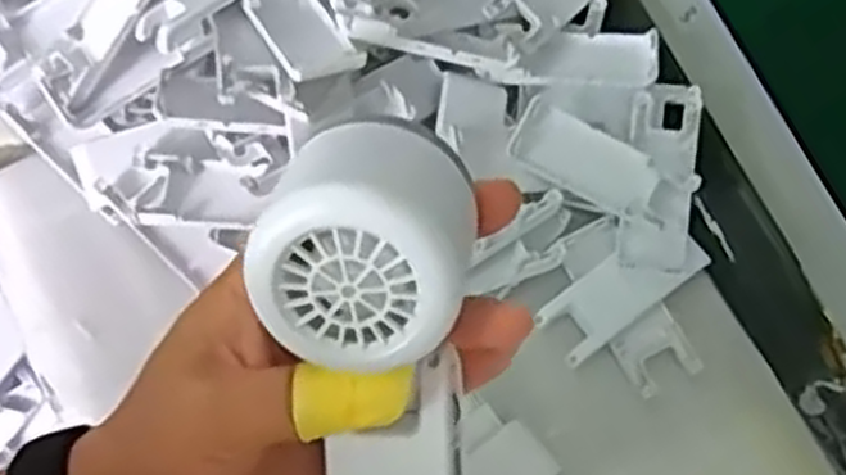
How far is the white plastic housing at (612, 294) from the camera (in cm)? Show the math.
Edges: (567, 360), (706, 254)
Physical size: about 9.9 cm
Size in pixels = sqrt((706 - 567)^2 + (360 - 254)^2) = 175 px
Focal length: about 1010 px
Depth = focal length * physical size / size in pixels = 1010 * 9.9 / 175 = 57.1 cm
